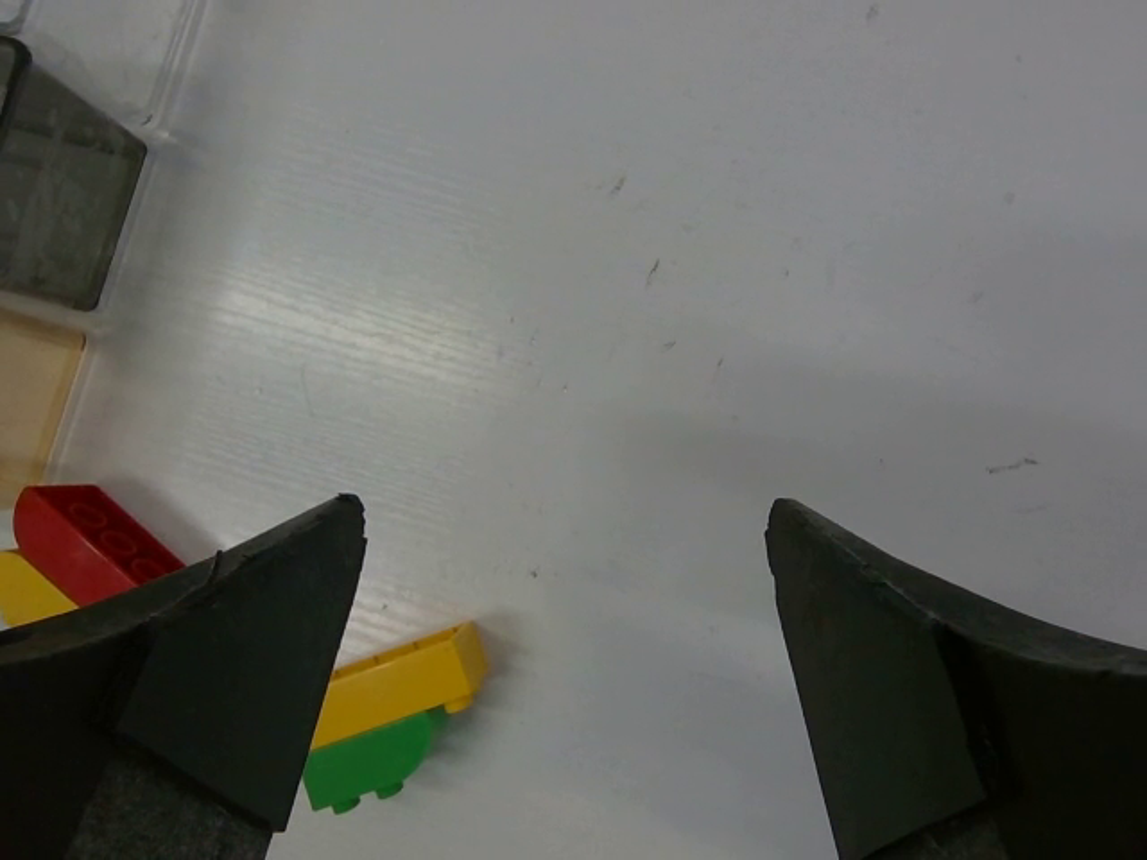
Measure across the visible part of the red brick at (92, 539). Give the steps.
Actual size ≈ 3.6 cm
Endpoints: (53, 584), (121, 508)
Apparent size = √((121 - 53)² + (584 - 508)²) = 102 px
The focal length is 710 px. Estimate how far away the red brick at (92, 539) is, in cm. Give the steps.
Depth = focal length · actual size / apparent size = 710 · 3.6 / 102 = 25.1 cm
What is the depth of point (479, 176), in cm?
27.7
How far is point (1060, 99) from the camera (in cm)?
26.6
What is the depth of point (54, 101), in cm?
23.5
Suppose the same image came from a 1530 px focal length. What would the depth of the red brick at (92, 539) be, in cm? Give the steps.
Depth = focal length · actual size / apparent size = 1530 · 3.6 / 102 = 54.0 cm
